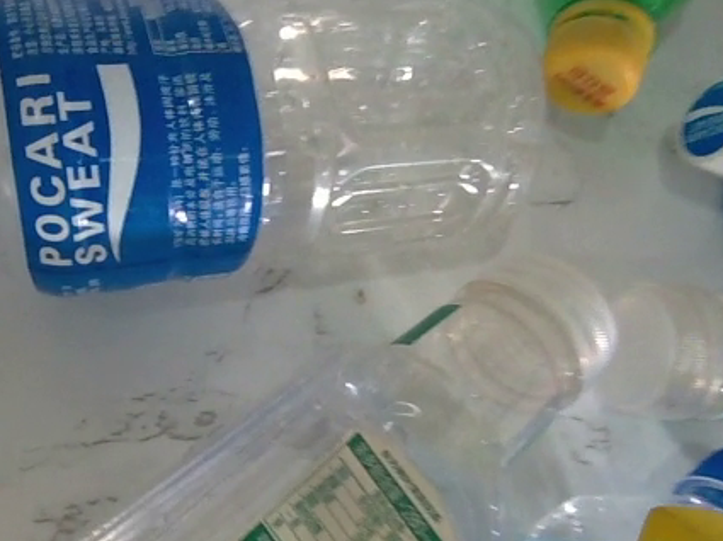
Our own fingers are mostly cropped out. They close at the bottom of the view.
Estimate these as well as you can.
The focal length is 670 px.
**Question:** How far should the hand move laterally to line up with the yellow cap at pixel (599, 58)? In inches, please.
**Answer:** 3.4 inches to the right.

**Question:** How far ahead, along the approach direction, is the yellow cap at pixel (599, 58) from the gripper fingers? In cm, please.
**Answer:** 14.2 centimetres.

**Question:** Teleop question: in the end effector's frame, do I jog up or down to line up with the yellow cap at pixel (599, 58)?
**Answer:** Up.

